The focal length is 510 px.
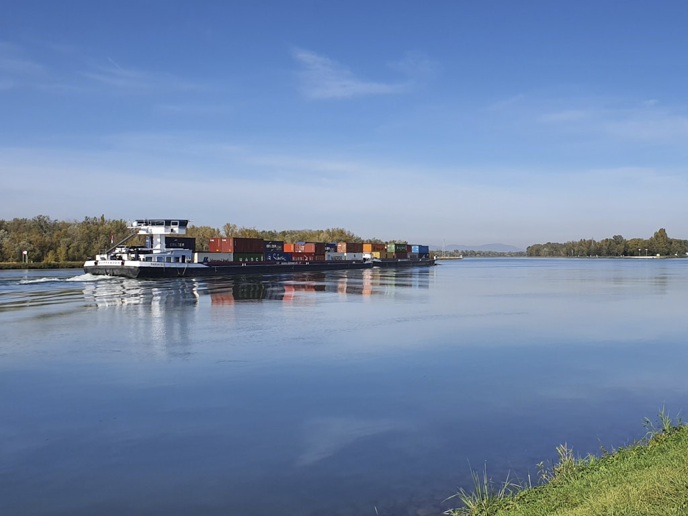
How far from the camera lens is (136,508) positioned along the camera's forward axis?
645 cm

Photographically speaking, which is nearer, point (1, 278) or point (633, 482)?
point (633, 482)

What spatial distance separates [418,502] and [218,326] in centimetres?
1703

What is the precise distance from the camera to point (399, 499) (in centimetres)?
662

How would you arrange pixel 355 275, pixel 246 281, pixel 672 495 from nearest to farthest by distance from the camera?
pixel 672 495, pixel 246 281, pixel 355 275

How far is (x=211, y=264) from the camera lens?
66938 mm

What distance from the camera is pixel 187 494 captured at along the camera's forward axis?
680cm

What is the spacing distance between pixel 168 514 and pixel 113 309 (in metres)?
25.4

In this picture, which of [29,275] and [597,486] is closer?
[597,486]

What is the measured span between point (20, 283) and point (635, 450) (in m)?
55.8

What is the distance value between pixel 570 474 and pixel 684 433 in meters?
2.52

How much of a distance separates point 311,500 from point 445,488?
1840mm

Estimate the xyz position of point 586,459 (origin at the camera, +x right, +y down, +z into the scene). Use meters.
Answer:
(3.60, 2.98, 7.50)

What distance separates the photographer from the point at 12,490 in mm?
6863

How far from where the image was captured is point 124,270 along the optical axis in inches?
2303

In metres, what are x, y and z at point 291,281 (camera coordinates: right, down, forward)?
(-6.03, 2.68, 58.66)

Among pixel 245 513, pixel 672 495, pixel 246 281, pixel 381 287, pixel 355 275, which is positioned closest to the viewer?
pixel 672 495

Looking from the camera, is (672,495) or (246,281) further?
(246,281)

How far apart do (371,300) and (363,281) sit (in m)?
24.8

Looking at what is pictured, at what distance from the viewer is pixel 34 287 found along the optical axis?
46.0 metres

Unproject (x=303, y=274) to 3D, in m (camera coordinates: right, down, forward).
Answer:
(-6.24, 2.53, 77.75)

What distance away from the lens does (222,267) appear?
6825cm

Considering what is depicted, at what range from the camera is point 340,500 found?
6.61 m
